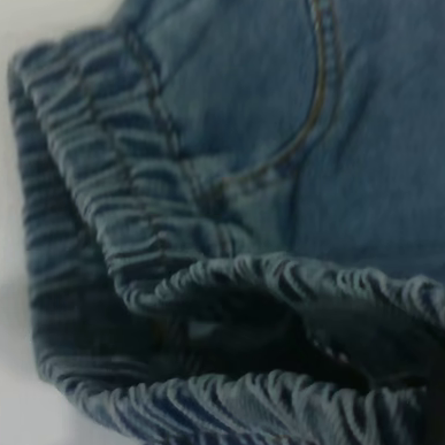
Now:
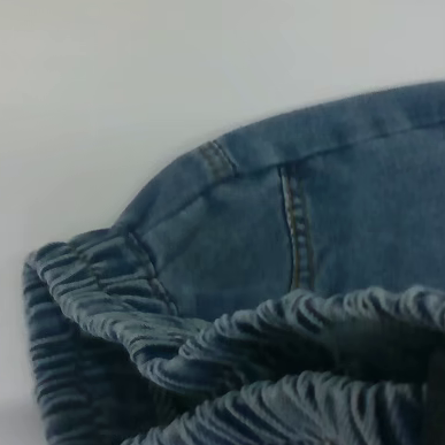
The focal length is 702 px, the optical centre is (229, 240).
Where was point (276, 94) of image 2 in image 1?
out of view
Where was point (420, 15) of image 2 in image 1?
out of view
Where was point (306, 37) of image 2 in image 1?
out of view
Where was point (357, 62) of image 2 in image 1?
out of view
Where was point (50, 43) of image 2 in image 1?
out of view
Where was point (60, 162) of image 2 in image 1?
out of view
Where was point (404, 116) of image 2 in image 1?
out of view
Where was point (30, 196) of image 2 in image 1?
out of view
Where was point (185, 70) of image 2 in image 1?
out of view
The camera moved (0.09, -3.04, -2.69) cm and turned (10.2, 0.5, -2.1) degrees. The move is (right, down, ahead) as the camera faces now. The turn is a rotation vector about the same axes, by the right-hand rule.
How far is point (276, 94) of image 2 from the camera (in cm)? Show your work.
In image 1: out of view, so can't triangulate
Estimated depth: about 35.2 cm
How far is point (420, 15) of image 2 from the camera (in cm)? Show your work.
In image 1: out of view, so can't triangulate
Estimated depth: about 39.1 cm
